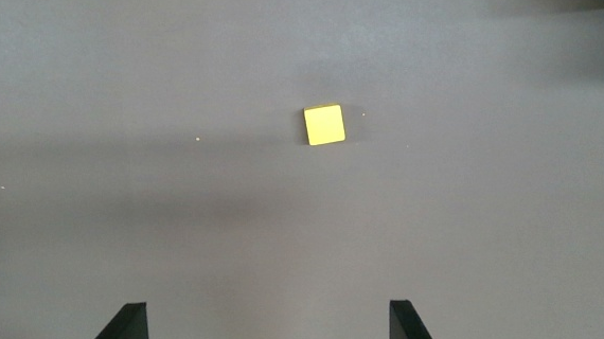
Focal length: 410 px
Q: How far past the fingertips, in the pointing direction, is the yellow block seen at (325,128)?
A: 404mm forward.
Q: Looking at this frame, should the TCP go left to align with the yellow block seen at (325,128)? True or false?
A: False
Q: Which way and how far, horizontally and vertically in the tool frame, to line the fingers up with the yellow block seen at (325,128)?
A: 55mm right, then 55mm up.
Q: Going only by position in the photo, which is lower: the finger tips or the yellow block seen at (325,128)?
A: The finger tips.
